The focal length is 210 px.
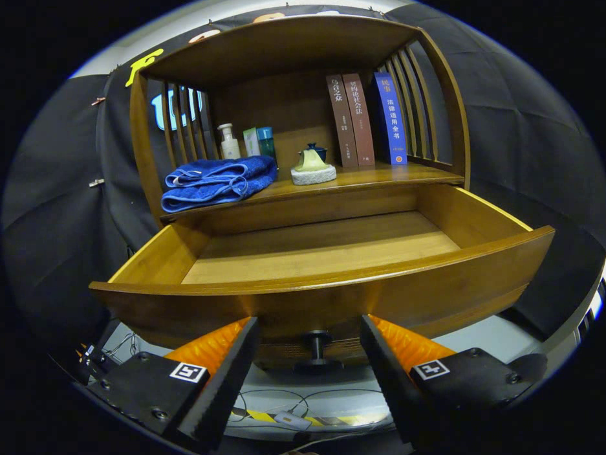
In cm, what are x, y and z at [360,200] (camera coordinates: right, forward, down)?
(11.6, 41.7, -6.3)

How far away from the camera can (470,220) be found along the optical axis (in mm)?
238

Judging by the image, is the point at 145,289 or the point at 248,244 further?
the point at 248,244

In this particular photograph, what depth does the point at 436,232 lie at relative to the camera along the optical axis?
1.083 ft

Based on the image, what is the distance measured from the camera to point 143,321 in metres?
0.14

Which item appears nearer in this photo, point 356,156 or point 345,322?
point 345,322

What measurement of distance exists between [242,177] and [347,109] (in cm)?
29.4

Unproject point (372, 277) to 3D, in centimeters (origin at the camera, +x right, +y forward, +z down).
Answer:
(4.0, 11.3, 3.2)

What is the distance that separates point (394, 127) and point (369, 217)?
0.24 meters

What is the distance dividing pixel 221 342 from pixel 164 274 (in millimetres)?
254

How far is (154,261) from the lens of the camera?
0.854 feet

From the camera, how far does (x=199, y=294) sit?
4.80 inches

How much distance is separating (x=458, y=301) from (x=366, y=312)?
78 millimetres

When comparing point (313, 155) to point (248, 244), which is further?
point (248, 244)

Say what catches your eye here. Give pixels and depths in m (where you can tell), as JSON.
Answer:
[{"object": "blue towel", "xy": [215, 182], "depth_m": 0.301}, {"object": "knob", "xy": [316, 342], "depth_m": 0.125}, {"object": "small pot", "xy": [317, 149]}, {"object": "countertop", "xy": [357, 177]}]

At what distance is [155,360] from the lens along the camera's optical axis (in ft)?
0.19

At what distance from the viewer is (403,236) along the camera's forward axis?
341 mm

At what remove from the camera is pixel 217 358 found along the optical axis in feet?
0.26
